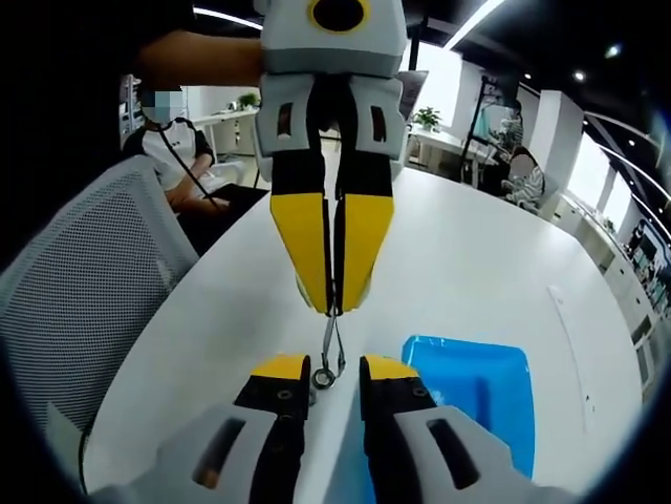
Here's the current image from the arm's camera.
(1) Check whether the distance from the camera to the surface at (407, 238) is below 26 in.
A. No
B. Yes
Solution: B. Yes
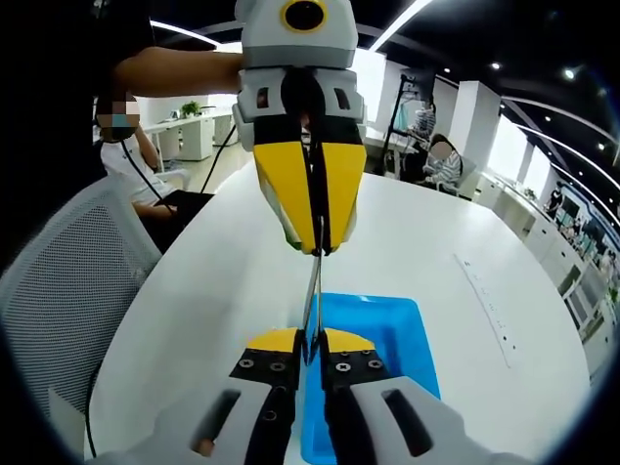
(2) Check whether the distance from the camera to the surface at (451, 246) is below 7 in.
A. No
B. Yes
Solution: A. No
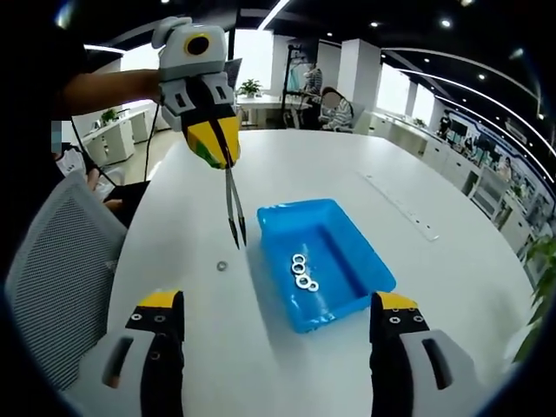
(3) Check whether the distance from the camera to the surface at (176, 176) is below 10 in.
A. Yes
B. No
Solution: B. No
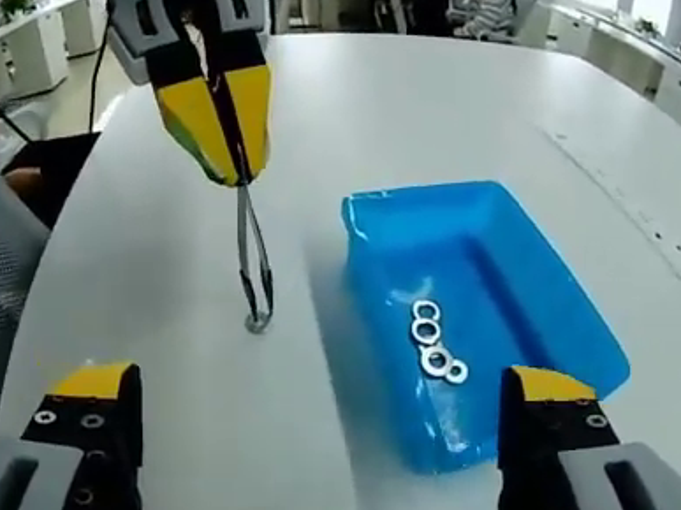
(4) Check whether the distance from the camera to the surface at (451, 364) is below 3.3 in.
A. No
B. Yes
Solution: A. No
